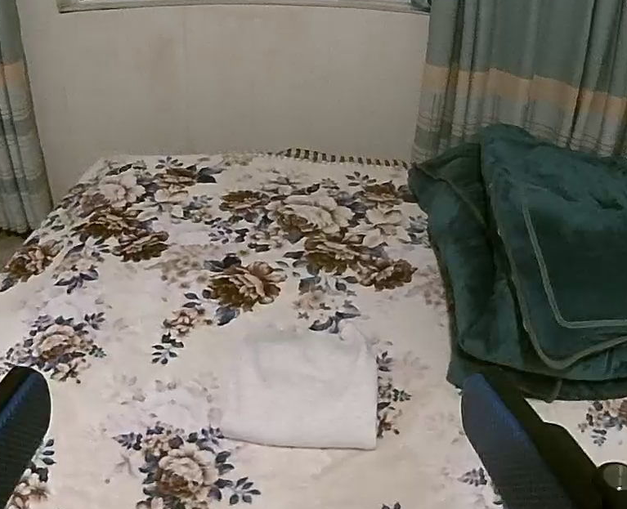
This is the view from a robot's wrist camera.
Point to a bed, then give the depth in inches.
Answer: (103, 313), 39 inches
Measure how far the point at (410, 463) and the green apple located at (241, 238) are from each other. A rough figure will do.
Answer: not in the image
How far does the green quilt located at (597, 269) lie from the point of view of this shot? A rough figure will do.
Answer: 32 inches
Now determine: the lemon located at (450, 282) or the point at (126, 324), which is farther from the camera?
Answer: lemon not found
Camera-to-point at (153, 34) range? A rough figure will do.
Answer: 64 inches
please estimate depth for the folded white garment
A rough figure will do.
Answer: 33 inches
